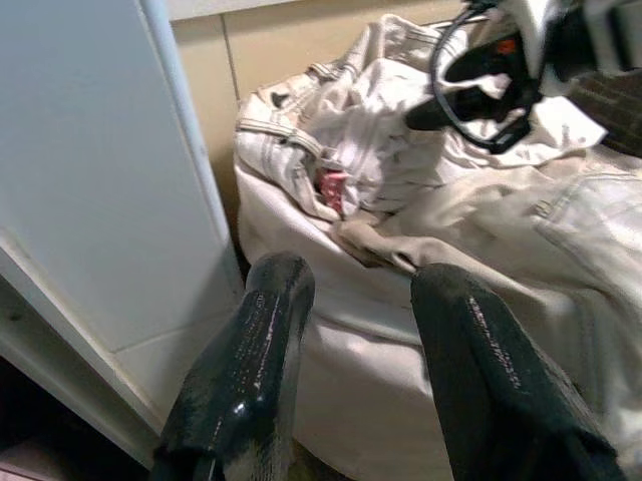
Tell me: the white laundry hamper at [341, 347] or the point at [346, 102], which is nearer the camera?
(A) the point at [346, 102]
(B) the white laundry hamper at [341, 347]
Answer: B
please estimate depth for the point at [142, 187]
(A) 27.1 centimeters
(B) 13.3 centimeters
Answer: A
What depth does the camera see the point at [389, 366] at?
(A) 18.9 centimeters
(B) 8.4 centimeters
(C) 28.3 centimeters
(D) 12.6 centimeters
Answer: C
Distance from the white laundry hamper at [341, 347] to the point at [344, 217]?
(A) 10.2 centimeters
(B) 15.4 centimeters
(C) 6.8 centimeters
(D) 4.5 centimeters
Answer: A
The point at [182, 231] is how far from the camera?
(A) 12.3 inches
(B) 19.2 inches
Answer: A
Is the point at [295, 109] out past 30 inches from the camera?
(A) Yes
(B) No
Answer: B
